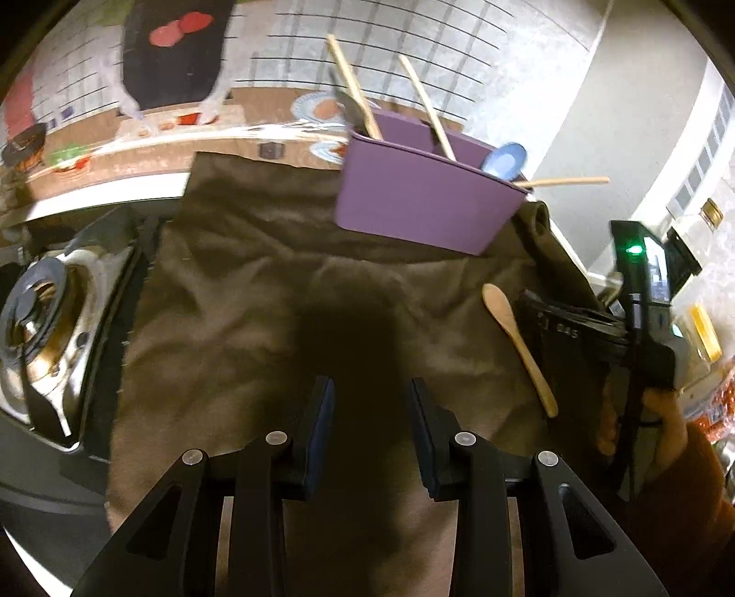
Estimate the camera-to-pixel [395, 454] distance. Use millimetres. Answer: Around 163 mm.
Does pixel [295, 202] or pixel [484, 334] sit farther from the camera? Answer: Pixel [295, 202].
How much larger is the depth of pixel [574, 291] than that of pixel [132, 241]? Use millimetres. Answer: Around 78 mm.
